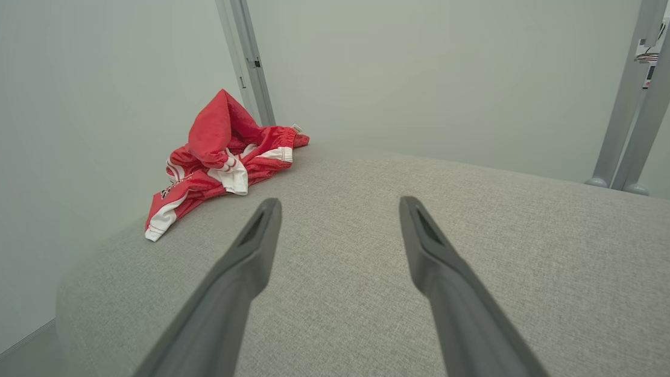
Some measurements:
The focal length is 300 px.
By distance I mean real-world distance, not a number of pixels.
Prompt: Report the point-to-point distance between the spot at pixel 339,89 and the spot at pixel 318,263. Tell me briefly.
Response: Roughly 0.67 m in a straight line.

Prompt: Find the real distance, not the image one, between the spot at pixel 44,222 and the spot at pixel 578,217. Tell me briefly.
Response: Somewhere around 0.94 m.

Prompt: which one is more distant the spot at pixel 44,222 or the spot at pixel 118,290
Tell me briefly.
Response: The spot at pixel 44,222 sits farther back.

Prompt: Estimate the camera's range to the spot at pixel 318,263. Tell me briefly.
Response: 0.30 m.

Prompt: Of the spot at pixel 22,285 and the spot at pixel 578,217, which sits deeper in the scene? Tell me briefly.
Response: The spot at pixel 22,285 is farther.

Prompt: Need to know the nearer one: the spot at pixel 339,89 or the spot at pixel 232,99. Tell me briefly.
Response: Going with the spot at pixel 232,99.

